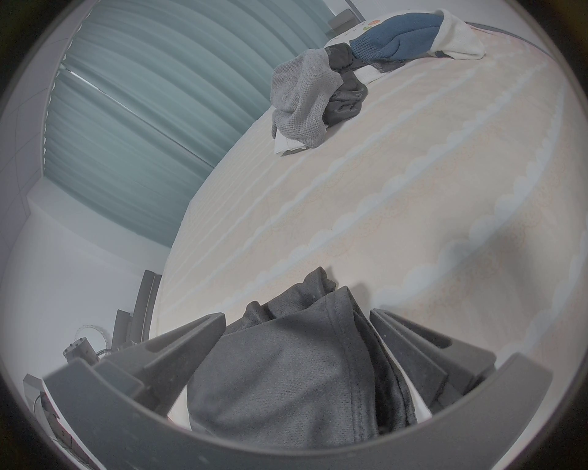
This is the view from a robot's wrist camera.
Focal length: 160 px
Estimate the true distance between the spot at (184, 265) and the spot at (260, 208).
About 0.418 metres apart.
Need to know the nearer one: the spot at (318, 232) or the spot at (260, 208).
Closer: the spot at (318, 232)
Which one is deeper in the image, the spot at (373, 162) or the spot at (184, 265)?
The spot at (184, 265) is further away.
